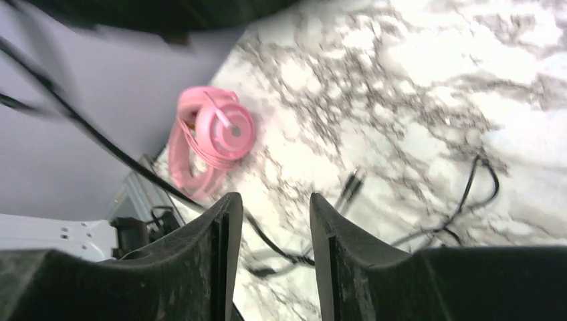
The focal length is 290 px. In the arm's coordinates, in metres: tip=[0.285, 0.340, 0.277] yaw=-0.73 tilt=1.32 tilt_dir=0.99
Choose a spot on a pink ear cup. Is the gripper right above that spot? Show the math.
Pink ear cup: at (211, 112)
Spot straight below the gripper: (392, 248)
Error right in the picture ~ -0.221 m
Error up in the picture ~ 0.212 m
Picture right, in the arm's axes = (cos(yaw), sin(yaw)) = (cos(-0.73), sin(-0.73)) = (0.745, -0.667)
Picture up, in the arm's axes = (-sin(yaw), cos(yaw)) = (0.667, 0.745)
Move = error right * picture right + error up * picture up = -0.221 * (0.745, -0.667) + 0.212 * (0.667, 0.745) = (-0.023, 0.305) m
New position = tip + move = (0.285, 0.340) + (-0.023, 0.305) = (0.262, 0.645) m
Distance to move = sqrt((-0.023)**2 + 0.305**2) = 0.306 m
Lined up (within 0.02 m)? 0.306 >= 0.02, so no
